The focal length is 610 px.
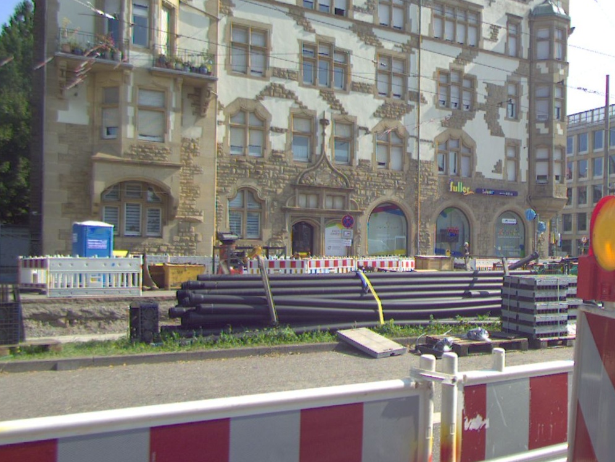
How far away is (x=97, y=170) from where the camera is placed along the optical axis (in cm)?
2518

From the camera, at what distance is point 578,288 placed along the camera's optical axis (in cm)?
171

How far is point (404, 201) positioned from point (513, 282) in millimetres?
23897

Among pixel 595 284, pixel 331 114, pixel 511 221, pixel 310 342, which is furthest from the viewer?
pixel 511 221

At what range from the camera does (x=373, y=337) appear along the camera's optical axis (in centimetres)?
777

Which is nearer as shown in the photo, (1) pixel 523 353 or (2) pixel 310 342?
(1) pixel 523 353

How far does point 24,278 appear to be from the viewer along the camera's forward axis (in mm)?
20638

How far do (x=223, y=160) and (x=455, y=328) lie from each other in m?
21.5

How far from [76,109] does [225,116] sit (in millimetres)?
6123

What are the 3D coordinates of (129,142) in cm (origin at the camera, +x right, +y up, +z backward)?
(-701, 339, -2565)

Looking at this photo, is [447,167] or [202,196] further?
[447,167]

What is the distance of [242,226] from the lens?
1137 inches

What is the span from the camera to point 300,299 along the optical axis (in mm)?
8332

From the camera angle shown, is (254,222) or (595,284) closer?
(595,284)

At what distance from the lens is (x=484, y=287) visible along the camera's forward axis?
9657mm

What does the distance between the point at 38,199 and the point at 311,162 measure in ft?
38.6

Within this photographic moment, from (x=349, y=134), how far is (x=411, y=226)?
19.0 ft

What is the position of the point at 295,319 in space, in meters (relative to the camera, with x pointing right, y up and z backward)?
(-0.14, -1.16, -8.40)

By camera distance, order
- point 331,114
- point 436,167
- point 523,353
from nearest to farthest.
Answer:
point 523,353
point 331,114
point 436,167

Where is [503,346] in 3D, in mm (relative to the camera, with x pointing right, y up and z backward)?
(2585, -1472, -7761)

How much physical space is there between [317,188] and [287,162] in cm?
191

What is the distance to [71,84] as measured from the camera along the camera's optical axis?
25867mm

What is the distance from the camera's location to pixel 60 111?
84.2 ft
